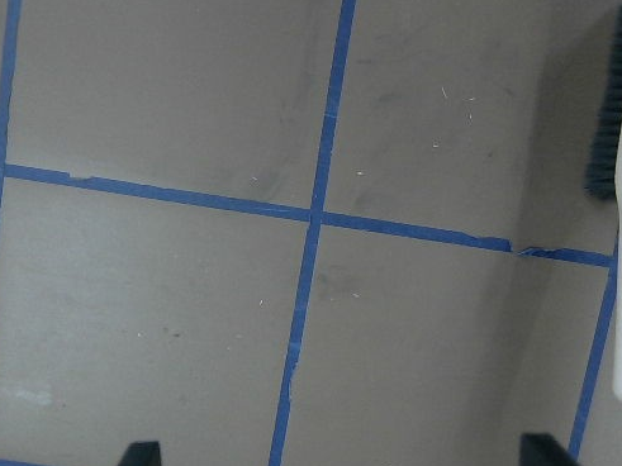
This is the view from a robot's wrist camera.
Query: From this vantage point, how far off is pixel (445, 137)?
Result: About 447mm.
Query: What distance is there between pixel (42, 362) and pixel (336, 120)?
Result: About 298mm.
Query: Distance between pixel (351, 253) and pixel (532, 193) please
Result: About 145mm.
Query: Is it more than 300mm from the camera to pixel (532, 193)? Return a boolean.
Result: True
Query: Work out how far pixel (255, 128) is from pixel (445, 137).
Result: About 143mm.
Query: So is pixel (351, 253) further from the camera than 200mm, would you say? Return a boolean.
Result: True
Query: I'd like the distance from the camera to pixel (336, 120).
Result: About 443mm.
